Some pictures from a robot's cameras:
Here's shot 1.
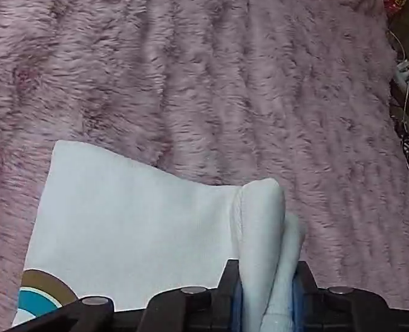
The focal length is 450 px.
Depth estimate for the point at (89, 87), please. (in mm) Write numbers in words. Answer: three hundred forty-eight millimetres
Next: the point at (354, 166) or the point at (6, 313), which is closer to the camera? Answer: the point at (6, 313)
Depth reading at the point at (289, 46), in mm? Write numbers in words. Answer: seven hundred sixty-nine millimetres
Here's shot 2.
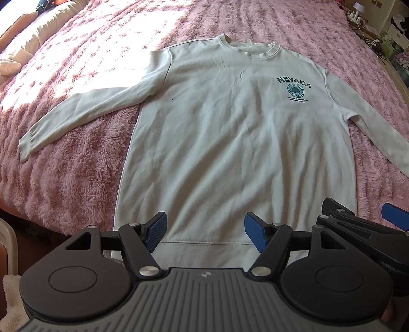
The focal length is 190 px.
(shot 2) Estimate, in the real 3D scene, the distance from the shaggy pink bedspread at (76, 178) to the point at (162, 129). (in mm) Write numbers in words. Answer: two hundred four millimetres
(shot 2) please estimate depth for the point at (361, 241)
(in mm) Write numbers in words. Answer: seventy-three millimetres
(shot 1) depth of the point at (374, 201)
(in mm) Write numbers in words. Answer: seven hundred thirty-five millimetres
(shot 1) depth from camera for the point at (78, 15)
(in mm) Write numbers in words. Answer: three hundred seventy-five millimetres
